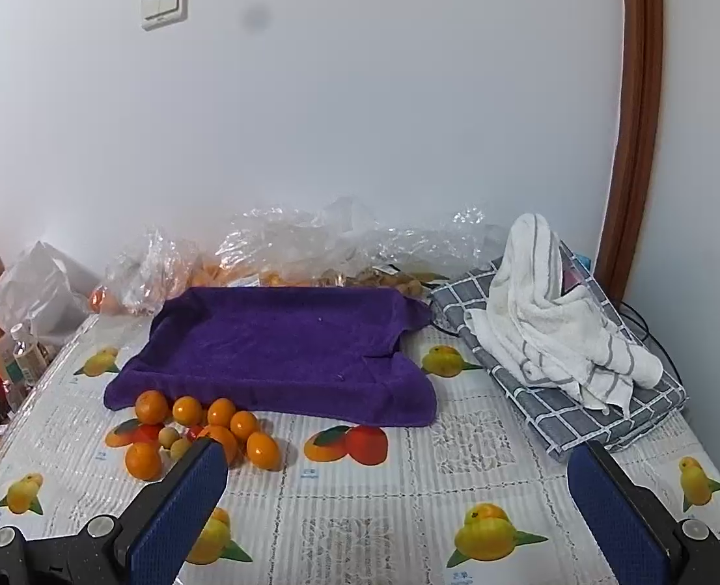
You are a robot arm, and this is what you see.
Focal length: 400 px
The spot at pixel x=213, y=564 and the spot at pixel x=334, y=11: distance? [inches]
Roughly 28in in a straight line.

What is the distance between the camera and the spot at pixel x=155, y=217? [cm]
Its depth is about 68cm.

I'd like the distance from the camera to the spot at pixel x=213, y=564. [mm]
260mm or so.

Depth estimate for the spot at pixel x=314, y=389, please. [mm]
408mm or so.

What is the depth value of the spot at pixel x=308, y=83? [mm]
The depth is 568mm.

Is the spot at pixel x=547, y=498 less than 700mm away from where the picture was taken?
Yes

